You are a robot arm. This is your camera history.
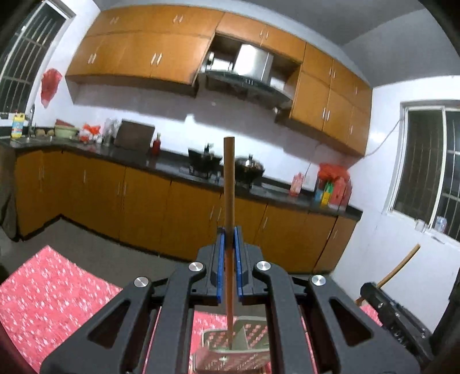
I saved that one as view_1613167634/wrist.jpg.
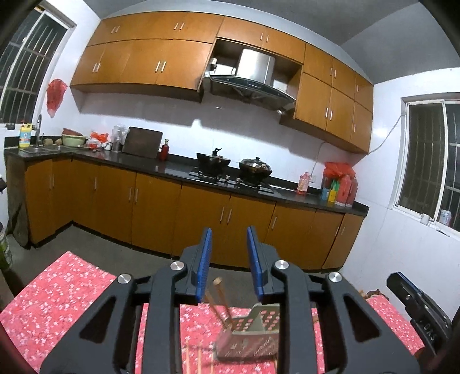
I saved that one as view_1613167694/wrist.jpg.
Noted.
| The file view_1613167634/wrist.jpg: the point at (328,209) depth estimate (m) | 1.6 |
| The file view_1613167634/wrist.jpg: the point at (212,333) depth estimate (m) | 0.2 |
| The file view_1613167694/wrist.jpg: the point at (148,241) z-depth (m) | 1.4 |
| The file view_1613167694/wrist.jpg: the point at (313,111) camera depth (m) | 1.5 |
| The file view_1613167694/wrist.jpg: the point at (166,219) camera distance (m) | 1.3 |
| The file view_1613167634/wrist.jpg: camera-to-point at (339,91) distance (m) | 1.5 |
